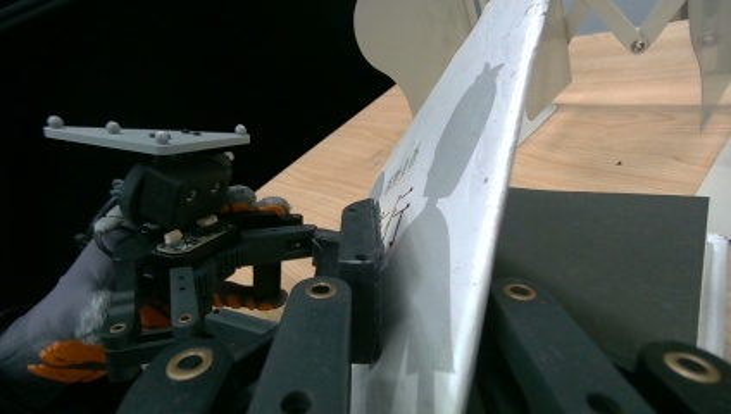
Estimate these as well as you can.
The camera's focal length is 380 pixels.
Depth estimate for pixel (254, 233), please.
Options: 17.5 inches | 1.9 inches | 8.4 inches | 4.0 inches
8.4 inches
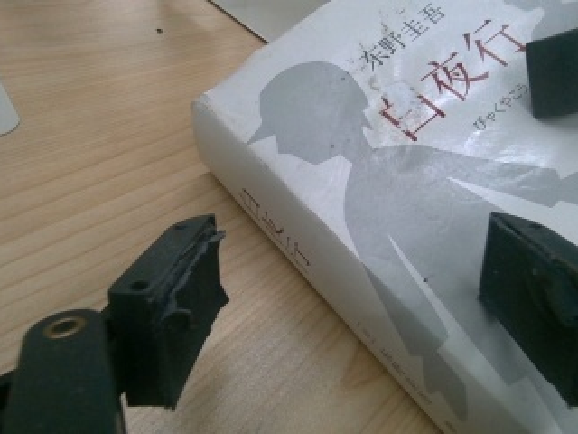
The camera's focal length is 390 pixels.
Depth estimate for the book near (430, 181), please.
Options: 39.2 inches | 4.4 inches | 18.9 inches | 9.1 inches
4.4 inches
